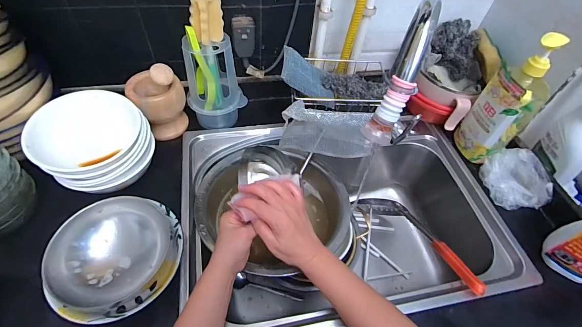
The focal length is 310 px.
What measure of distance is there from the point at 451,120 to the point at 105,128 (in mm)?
678

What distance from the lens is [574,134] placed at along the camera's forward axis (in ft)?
1.815

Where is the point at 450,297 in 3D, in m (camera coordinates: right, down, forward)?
(0.252, 0.211, 0.480)

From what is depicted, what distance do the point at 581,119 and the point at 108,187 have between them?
0.826 metres

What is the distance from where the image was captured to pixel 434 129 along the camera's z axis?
2.334 ft

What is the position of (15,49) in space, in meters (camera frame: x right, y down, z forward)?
(-0.423, -0.176, 0.474)

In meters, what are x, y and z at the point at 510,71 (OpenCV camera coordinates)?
(0.397, -0.167, 0.548)

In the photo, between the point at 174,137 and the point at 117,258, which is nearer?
the point at 117,258

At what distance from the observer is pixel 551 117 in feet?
2.042

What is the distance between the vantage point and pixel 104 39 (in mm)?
557

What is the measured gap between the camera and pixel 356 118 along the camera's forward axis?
518 millimetres

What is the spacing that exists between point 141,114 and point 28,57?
0.626 feet

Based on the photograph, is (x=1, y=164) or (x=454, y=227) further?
(x=454, y=227)

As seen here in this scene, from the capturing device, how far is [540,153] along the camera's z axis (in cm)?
62.0

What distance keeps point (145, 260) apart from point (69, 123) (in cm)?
26.0

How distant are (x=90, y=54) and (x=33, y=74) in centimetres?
9.3

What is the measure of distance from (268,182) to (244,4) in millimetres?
346

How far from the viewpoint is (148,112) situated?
22.38 inches

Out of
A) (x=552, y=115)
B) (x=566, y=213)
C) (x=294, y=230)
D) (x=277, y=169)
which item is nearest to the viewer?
(x=294, y=230)

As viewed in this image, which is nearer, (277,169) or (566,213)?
(277,169)

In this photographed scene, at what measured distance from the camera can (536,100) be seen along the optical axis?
541 mm

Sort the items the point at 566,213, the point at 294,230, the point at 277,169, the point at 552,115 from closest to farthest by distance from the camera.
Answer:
the point at 294,230 < the point at 277,169 < the point at 566,213 < the point at 552,115

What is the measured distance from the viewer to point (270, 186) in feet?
1.456
